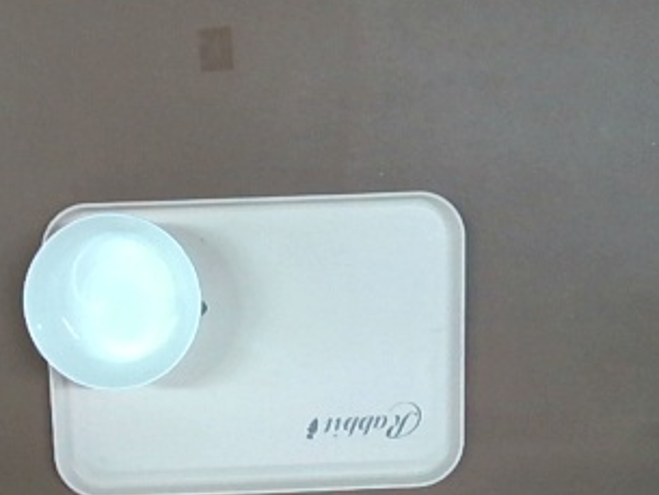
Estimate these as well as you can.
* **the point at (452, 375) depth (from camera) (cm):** 64.1
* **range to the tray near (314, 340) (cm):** 62.3
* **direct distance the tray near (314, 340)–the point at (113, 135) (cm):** 20.9
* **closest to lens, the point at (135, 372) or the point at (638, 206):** point at (135, 372)
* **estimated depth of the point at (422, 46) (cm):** 62.8
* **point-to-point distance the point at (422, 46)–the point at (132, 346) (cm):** 29.7
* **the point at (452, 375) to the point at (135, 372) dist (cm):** 23.7
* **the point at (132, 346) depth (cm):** 58.1
